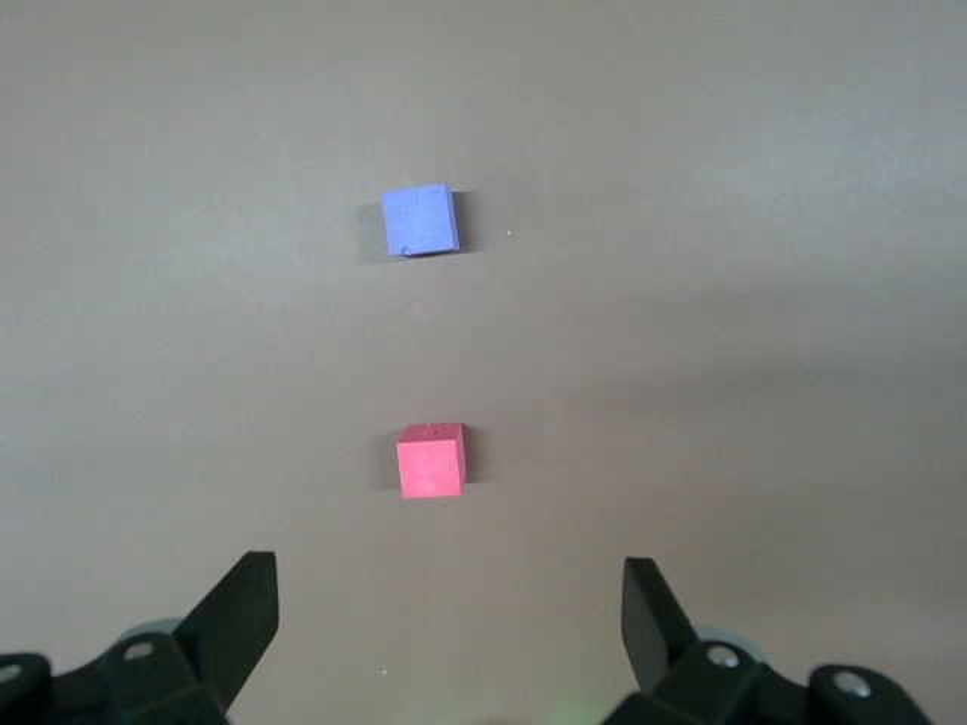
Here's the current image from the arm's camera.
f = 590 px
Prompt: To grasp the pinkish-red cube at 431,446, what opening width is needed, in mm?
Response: 64 millimetres

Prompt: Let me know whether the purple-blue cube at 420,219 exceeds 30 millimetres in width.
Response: yes

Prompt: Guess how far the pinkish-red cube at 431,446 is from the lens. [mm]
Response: 582 millimetres

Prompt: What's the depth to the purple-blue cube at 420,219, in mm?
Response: 542 millimetres

